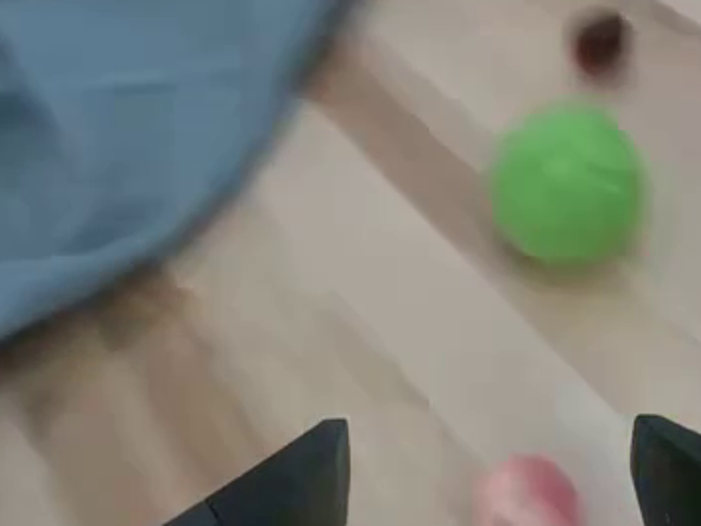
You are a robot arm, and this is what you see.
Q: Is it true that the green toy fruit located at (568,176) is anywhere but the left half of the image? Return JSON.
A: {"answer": "yes"}
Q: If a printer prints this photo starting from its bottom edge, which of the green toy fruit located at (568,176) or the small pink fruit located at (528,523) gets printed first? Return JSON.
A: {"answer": "the small pink fruit"}
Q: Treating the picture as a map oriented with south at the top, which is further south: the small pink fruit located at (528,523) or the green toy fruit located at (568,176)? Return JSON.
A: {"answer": "the green toy fruit"}
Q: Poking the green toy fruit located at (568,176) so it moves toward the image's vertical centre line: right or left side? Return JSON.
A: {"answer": "right"}
